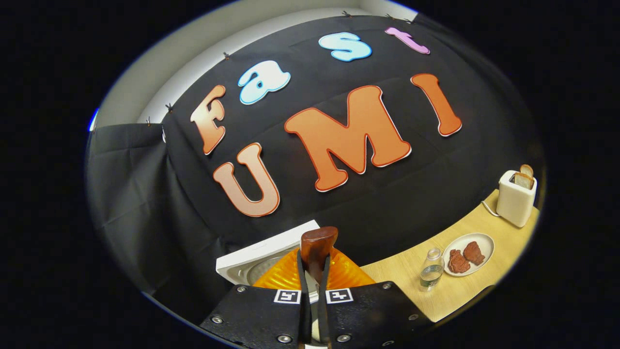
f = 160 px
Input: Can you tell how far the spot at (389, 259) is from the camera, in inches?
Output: 18.9 in
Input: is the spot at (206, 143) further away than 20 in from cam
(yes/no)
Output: yes
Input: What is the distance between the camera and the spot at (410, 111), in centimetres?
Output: 42.5 cm
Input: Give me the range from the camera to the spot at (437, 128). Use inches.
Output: 16.3 in
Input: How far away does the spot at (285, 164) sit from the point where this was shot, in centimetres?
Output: 55.5 cm
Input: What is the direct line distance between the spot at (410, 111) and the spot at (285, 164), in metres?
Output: 0.523 m
